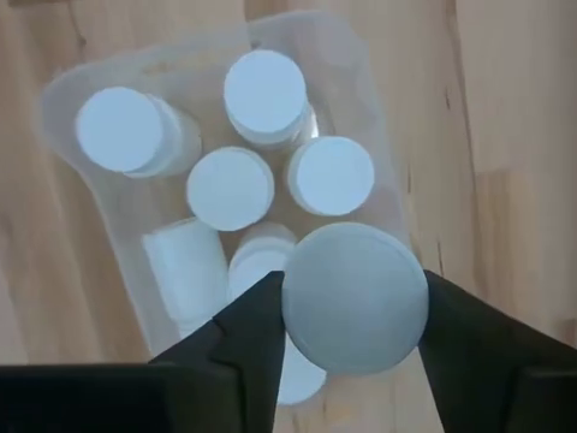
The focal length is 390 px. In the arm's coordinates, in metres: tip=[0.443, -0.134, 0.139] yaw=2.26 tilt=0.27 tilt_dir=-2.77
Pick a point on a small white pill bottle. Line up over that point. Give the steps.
Small white pill bottle: at (356, 298)
Spot straight below the gripper: (350, 285)
Offset right in the image ≈ -0.002 m
Offset up in the image ≈ 0.002 m
Image right, in the arm's axes = (cos(yaw), sin(yaw)) = (cos(2.26), sin(2.26)) = (-0.636, 0.772)
Image up, in the arm's axes = (-sin(yaw), cos(yaw)) = (-0.772, -0.636)
Move = offset right × image right + offset up × image up = -0.002 × (-0.636, 0.772) + 0.002 × (-0.772, -0.636) = (0.000, -0.003) m
Target = tip + move = (0.443, -0.134) + (0.000, -0.003) = (0.443, -0.137) m
Distance to move = √(0.000² + (-0.003)²) = 0.003 m
Lined up before the move (within 0.02 m)? 0.003 < 0.02, so yes
